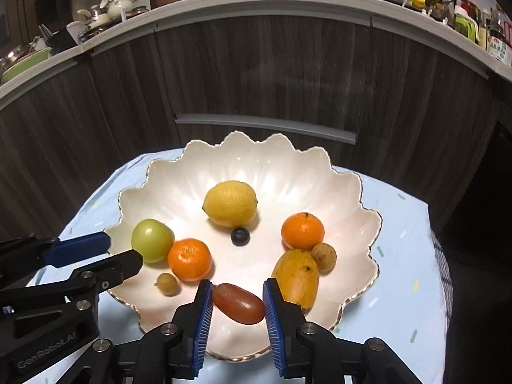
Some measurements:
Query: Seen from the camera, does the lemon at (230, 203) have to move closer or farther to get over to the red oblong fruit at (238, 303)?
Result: closer
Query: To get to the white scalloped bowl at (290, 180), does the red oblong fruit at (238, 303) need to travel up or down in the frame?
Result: up
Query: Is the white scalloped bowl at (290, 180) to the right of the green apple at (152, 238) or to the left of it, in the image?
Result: right
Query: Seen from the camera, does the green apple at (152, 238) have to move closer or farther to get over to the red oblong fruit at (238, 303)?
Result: closer
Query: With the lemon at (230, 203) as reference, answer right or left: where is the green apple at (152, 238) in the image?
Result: left
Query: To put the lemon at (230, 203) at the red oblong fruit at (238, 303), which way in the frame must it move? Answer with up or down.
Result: down
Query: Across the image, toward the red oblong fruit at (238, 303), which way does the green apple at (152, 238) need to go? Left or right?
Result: right
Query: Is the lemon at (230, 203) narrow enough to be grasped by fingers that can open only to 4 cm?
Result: no
